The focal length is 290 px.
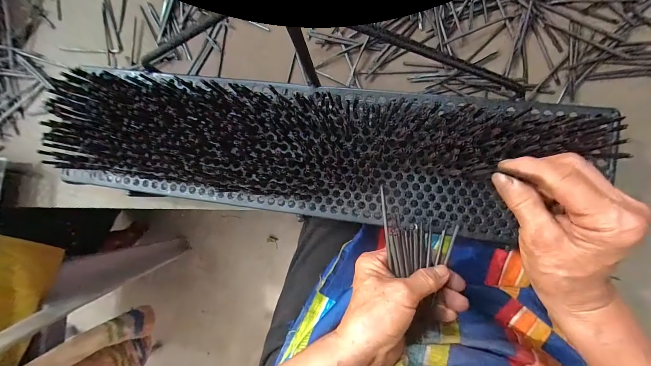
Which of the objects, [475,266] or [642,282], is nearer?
[475,266]

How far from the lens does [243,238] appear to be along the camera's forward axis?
3.281ft

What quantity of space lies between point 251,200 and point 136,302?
921mm

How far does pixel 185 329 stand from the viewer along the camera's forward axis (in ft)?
3.396

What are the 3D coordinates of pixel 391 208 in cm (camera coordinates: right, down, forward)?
(7.0, 2.7, 30.6)

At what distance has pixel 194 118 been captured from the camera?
30.0 centimetres

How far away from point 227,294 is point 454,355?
94.6 centimetres

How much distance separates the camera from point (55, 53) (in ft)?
1.490

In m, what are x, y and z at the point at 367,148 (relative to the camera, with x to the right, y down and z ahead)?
(0.046, -0.038, 0.315)

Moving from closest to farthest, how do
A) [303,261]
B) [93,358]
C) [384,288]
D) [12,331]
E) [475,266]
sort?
1. [384,288]
2. [475,266]
3. [303,261]
4. [12,331]
5. [93,358]

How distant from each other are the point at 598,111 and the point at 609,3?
7.42 inches

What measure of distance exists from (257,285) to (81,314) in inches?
27.10

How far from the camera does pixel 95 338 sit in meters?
0.613

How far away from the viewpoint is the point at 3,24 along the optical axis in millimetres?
443

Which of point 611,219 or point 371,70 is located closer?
point 611,219

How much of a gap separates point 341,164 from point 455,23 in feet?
0.828

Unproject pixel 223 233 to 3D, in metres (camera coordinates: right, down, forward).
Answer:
(-0.349, 0.174, 1.003)

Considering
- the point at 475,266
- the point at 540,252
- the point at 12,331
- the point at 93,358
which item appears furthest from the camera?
the point at 93,358

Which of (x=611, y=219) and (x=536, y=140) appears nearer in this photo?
(x=611, y=219)

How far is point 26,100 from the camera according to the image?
0.466m

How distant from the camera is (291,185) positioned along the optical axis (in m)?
0.322

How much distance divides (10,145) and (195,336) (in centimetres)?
84.0

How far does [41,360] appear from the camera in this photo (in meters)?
0.509
